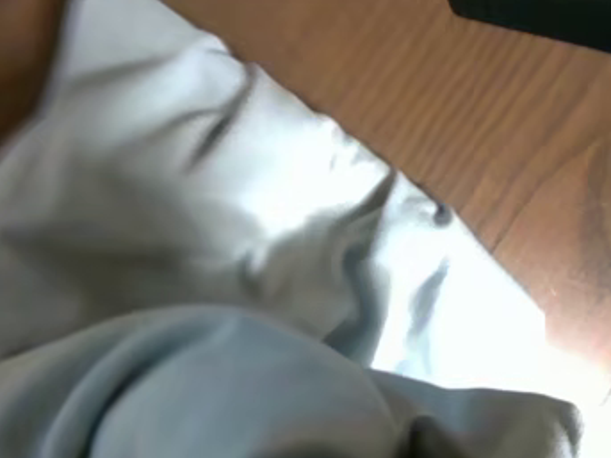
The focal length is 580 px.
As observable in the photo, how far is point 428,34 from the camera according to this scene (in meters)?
0.21

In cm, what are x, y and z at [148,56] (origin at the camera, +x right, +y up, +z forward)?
(-5.0, 5.6, 19.5)

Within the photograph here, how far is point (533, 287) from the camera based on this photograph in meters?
0.22

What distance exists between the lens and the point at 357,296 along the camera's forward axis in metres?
0.20

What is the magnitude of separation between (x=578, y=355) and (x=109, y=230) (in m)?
0.18

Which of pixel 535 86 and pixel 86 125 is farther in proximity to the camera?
pixel 535 86

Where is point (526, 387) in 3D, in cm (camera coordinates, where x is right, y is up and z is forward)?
(8.7, -6.2, 21.8)

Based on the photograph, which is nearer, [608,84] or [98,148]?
[98,148]

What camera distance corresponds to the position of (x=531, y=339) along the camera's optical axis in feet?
0.71

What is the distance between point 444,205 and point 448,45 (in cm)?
5.9

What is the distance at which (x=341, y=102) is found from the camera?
20.6 cm

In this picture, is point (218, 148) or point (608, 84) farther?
point (608, 84)

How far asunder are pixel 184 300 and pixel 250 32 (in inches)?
3.69

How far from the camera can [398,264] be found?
20.5 centimetres

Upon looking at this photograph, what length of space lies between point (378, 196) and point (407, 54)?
0.174ft

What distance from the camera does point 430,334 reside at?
0.687 feet

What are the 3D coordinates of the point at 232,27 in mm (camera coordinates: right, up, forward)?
(-24, 68, 201)

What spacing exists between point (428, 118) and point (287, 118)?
0.05m

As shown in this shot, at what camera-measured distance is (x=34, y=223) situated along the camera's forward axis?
0.633 feet

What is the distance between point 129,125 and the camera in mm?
194

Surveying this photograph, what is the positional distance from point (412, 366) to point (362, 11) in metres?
0.13
